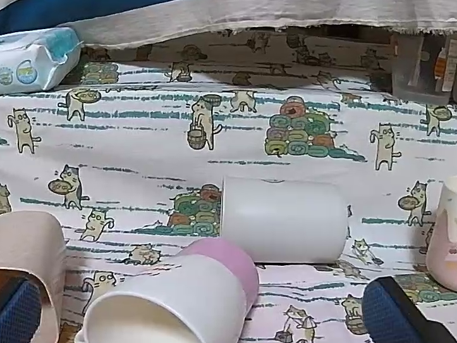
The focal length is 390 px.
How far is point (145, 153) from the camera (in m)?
0.402
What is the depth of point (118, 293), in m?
0.183
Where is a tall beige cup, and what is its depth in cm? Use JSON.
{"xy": [21, 241], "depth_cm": 24.8}
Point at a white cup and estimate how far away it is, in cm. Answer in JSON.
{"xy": [291, 221], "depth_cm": 32.3}
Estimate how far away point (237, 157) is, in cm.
40.3
